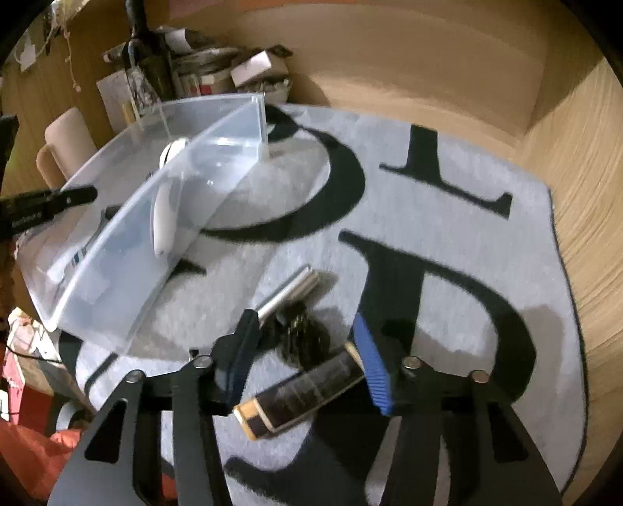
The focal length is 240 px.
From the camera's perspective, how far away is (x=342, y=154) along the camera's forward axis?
25.5 centimetres

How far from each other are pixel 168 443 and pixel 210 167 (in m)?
0.208

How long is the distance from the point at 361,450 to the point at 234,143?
25.5 cm

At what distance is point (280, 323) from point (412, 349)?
8.4 cm

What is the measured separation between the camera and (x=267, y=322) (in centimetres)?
14.1

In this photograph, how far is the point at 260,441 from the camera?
0.341 ft

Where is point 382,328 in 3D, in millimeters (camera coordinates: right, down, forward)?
(49, 44, 142)

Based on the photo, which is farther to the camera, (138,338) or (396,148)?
(396,148)

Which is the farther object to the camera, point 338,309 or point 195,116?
point 195,116

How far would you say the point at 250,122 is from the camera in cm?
20.5

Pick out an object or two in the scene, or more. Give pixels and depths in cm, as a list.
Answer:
- silver tube (288, 292): 14.7 cm

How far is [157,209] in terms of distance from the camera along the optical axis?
0.461 ft

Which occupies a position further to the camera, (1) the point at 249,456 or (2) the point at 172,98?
(2) the point at 172,98

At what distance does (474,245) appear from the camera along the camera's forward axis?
6.97 inches

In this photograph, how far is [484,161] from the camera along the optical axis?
243 millimetres

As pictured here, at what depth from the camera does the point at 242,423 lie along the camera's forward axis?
0.326 ft

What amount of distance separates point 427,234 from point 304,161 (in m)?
0.150

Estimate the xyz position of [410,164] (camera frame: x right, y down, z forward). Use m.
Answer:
(0.122, -0.109, 0.245)
